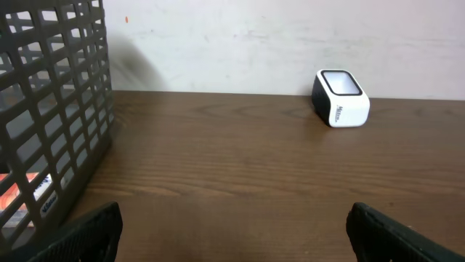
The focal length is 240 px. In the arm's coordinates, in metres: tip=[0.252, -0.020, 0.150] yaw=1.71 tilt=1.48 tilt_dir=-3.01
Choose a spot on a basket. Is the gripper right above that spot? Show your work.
Basket: pixel (57, 98)
Spot straight below the gripper: below the picture
Error right in the picture ≈ -0.166 m
Error up in the picture ≈ 0.140 m
Picture right, in the arm's axes = (cos(yaw), sin(yaw)) = (cos(1.71), sin(1.71)) = (-0.139, 0.990)
Picture up, in the arm's axes = (-sin(yaw), cos(yaw)) = (-0.990, -0.139)
Move = error right × picture right + error up × picture up = -0.166 × (-0.139, 0.990) + 0.140 × (-0.990, -0.139) = (-0.116, -0.184) m
Target = tip + move = (0.252, -0.020) + (-0.116, -0.184) = (0.136, -0.204) m
Distance to move = √((-0.116)² + (-0.184)²) = 0.218 m
Lined up (within 0.02 m)? 0.218 ≥ 0.02, so no
